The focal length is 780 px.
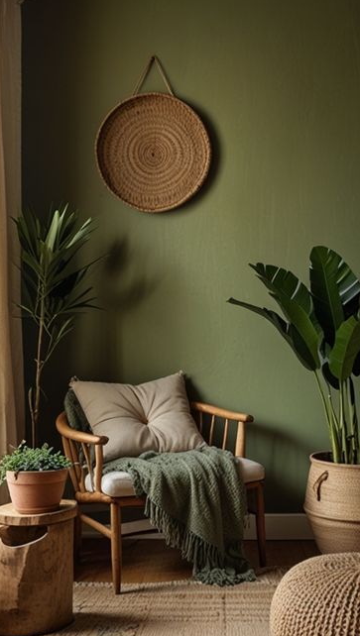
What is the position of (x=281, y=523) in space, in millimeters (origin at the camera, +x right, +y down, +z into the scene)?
(502, 1022, 3848)

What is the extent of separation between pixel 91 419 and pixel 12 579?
1051 millimetres

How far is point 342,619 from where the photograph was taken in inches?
80.6

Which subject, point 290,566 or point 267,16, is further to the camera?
point 267,16

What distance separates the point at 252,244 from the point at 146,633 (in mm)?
2001

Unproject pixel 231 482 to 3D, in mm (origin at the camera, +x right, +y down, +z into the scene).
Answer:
(214, 686, 3229)

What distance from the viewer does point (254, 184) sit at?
393 cm

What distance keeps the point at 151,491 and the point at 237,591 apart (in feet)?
1.69

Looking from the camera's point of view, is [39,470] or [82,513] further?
[82,513]

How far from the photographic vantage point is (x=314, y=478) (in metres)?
3.38

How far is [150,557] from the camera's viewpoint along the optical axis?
3579 mm

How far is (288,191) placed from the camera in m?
3.92

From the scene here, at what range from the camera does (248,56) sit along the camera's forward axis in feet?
13.0

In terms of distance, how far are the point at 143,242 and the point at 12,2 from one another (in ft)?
4.11

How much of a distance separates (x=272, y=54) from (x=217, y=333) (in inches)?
55.8

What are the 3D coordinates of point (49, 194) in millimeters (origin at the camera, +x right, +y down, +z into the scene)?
(-656, -618, 3969)

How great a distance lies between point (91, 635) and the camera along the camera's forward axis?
2.59m

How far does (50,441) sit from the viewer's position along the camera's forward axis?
3.90 meters

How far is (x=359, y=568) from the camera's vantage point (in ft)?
7.32

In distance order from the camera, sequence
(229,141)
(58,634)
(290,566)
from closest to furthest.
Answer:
(58,634) < (290,566) < (229,141)

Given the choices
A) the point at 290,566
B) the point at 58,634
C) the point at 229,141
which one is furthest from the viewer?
the point at 229,141

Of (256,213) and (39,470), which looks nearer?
(39,470)

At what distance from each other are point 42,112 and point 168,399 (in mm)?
1575
